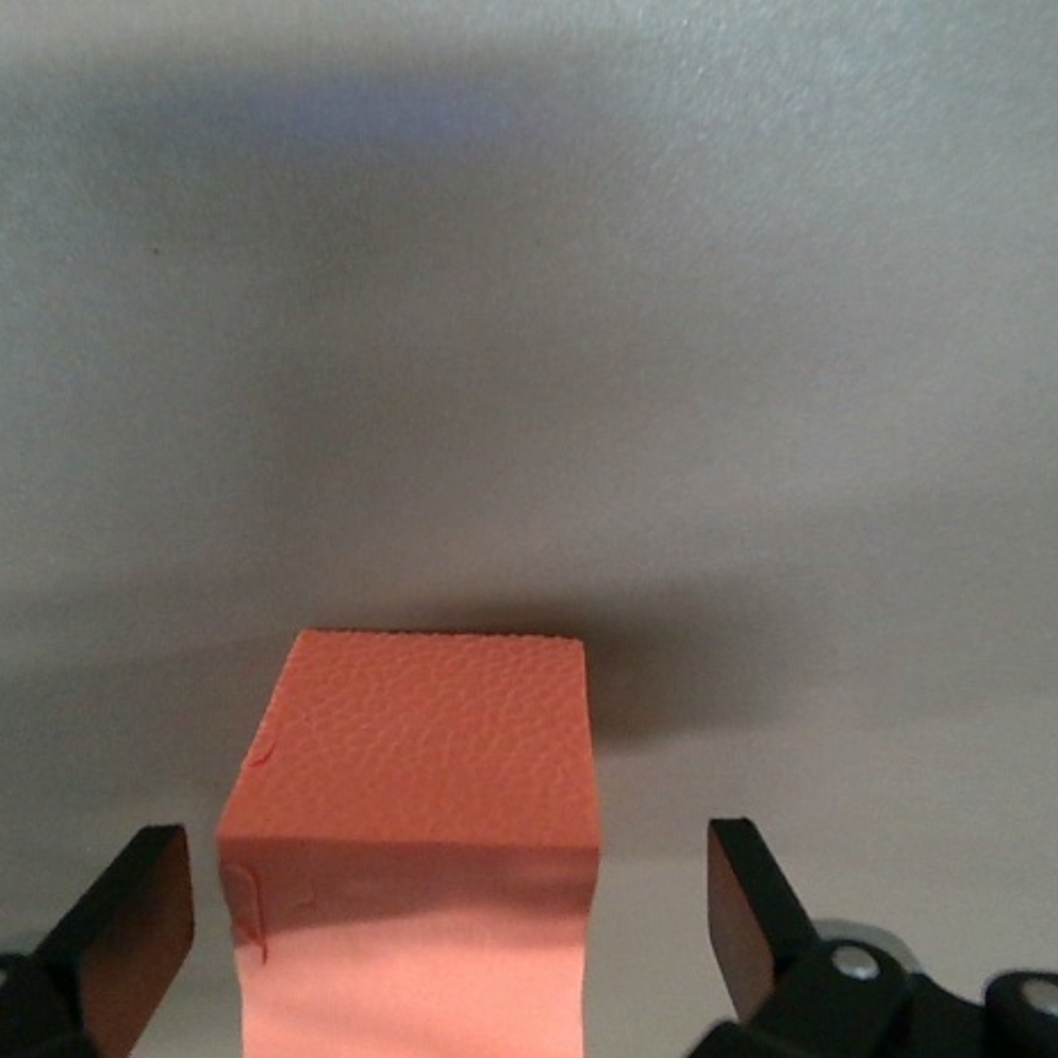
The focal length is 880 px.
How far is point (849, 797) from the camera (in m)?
0.20
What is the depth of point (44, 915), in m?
0.22
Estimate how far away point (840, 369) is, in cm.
16.3
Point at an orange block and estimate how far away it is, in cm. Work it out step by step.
Pixel: (408, 824)
Opposite edges: (219, 844), (597, 844)
Apparent span = 597 - 219 = 378 px
Physical span ≈ 5.9 cm
Depth = focal length * physical span / apparent span = 880 * 5.9 / 378 = 13.7 cm
